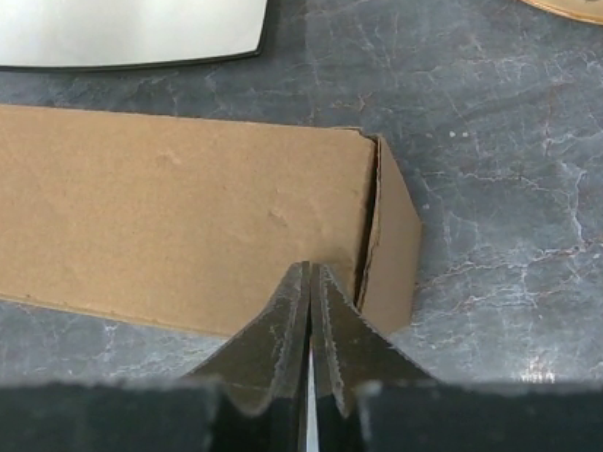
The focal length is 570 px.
What's farther from the viewpoint: point <419, 247> or the box near <104, 199>? Reply in plain English.

Ranking point <419, 247> and the box near <104, 199> by depth, the farther comes out as point <419, 247>.

closer to camera: point <557, 282> or point <333, 382>? Reply in plain English.

Measured from the camera, the closer of point <557, 282> and point <333, 382> is point <333, 382>.

How far does point <283, 177> lie from the point of view of this shot? Reply in plain English.

The distance from the camera to point <283, 177> is 0.159m.

Identify whichever of point <91, 222> and point <422, 56> lies farther from the camera. Reply in plain English.

Of point <91, 222> and point <422, 56>, the camera is farther from point <422, 56>.

What's the straight distance from point <91, 222> over to the box near <104, 199>? Reply in plain English.

distance from point <91, 222> to the box near <104, 199> is roughly 0.008m

